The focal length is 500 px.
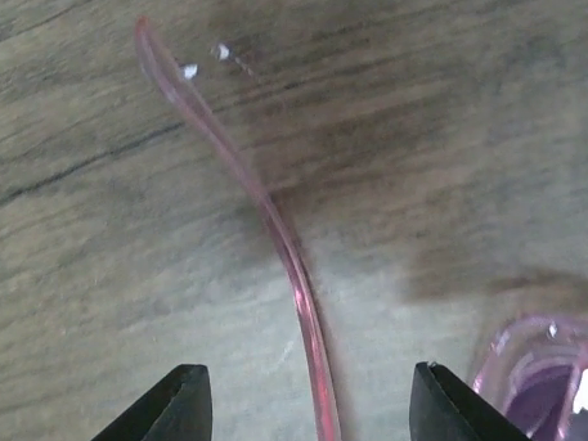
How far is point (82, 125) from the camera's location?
110 mm

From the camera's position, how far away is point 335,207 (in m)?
0.109

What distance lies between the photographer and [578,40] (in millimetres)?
91

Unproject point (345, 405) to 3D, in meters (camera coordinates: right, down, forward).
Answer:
(0.013, 0.047, 0.126)

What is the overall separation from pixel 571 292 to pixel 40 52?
0.125 metres

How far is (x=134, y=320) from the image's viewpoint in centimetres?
12.6

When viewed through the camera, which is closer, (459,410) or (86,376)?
(459,410)

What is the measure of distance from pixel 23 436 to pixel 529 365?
0.454 feet

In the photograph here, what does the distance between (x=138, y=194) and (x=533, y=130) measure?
8.5 cm

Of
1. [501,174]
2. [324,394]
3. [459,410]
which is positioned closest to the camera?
[459,410]

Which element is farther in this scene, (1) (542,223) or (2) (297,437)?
(2) (297,437)

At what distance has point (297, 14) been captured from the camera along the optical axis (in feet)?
0.316

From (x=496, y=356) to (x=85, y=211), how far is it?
0.331 ft

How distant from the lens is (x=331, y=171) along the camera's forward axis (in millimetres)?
106

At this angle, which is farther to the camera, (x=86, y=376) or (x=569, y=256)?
(x=86, y=376)

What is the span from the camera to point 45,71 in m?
0.107

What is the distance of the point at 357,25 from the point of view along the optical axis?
0.095m

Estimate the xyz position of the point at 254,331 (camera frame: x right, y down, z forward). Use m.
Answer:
(-0.010, 0.027, 0.122)

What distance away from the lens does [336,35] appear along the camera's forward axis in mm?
97

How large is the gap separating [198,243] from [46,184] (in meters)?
0.038

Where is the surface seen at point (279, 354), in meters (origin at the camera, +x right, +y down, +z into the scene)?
(-0.003, 0.033, 0.124)

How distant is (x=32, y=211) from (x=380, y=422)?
0.327 feet

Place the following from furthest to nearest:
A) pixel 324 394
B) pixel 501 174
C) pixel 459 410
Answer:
pixel 324 394
pixel 501 174
pixel 459 410
